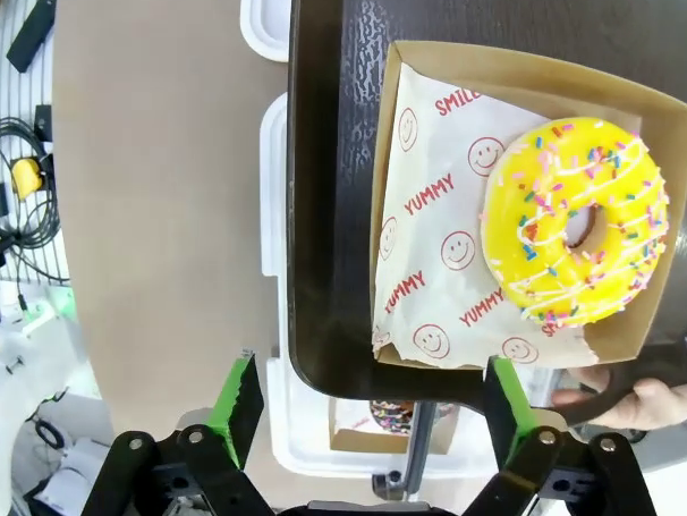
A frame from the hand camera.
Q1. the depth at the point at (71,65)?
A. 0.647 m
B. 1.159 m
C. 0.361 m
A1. C

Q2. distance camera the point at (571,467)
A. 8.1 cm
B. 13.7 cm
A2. A

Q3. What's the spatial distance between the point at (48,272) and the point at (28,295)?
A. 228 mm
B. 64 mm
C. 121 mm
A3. B

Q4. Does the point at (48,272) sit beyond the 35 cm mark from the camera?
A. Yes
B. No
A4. A

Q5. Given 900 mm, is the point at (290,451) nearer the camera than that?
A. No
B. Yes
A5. B

